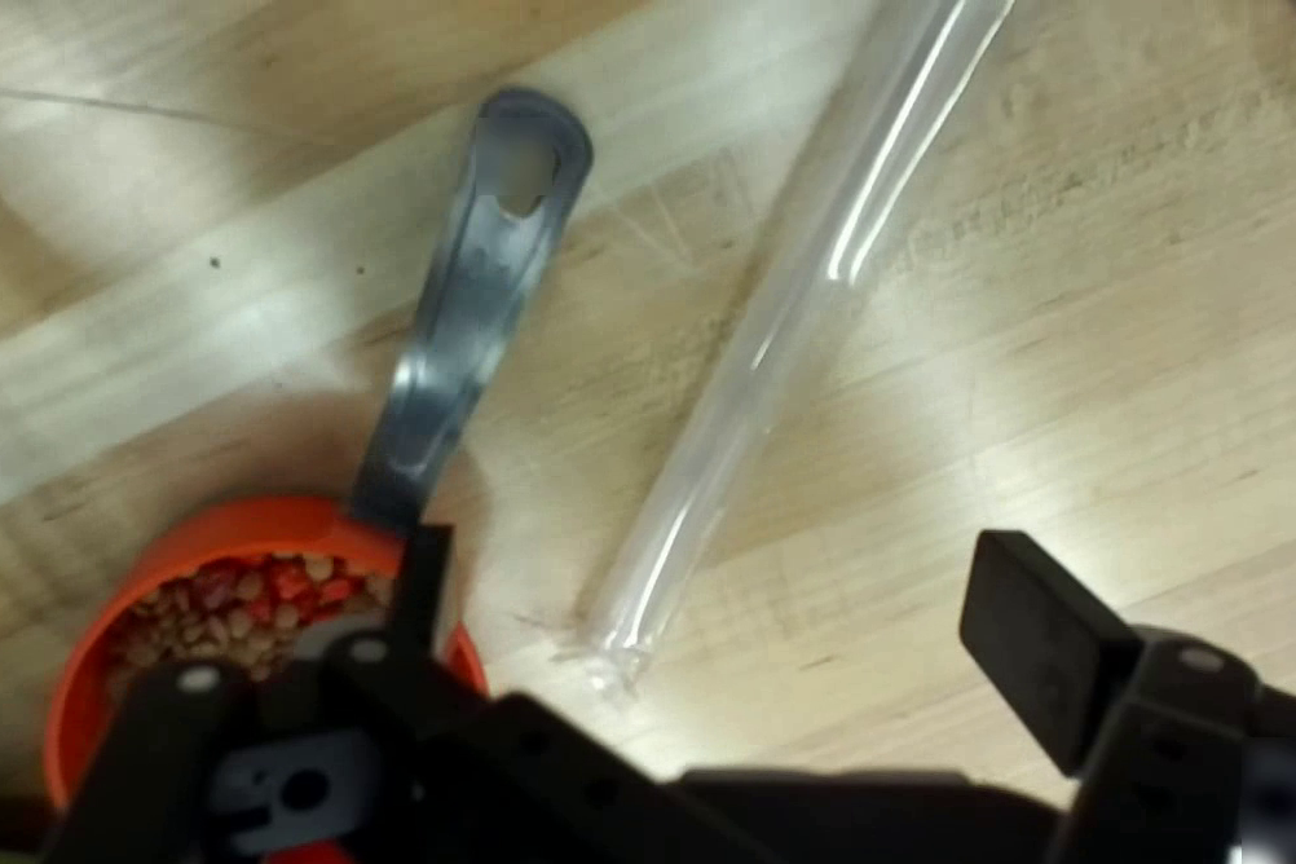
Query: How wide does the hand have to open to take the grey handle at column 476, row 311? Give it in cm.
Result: ~1.8 centimeters
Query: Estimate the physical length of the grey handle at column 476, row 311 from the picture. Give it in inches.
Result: ~3.3 inches
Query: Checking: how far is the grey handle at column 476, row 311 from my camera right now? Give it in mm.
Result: ~167 millimeters
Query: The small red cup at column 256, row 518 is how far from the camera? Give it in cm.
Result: ~17.7 centimeters
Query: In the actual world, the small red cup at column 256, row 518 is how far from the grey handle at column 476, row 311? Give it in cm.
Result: ~5.7 centimeters
